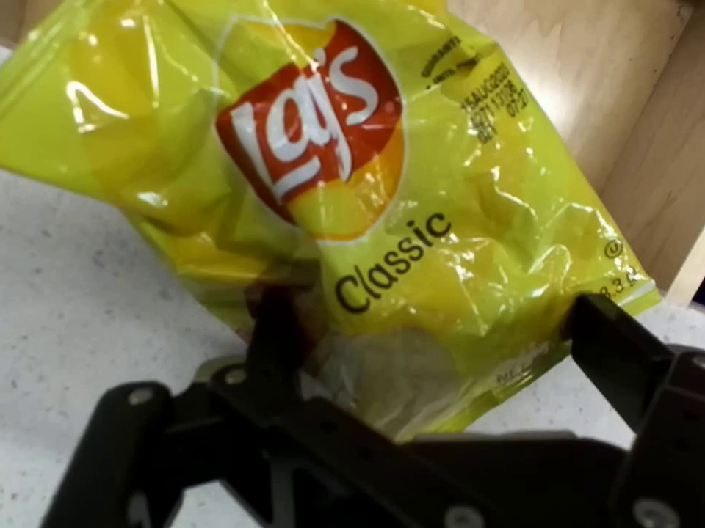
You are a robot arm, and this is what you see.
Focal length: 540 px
For this photo, is the point at (x=435, y=468) or the point at (x=327, y=155) closer to the camera? Reply in plain English.
Answer:
The point at (x=435, y=468) is nearer.
depth check: the point at (x=648, y=78) beyond the point at (x=106, y=172)? Reply YES or NO.
Answer:
YES
What's nearer the camera in this picture, the point at (x=271, y=166) or the point at (x=603, y=269)? Reply in plain English.
Answer:
the point at (x=271, y=166)
The point at (x=153, y=73) is how far from the camera? Reply in plain English.
Answer:
I'd estimate 11.2 centimeters.
How far does the point at (x=271, y=166) sit from the point at (x=603, y=269)? Reply in plain English.
Answer:
Close to 9.6 centimeters.
How far are the point at (x=648, y=78) and the point at (x=327, y=155) from each other? Reply in plain English.
Answer:
Somewhere around 27.5 centimeters.
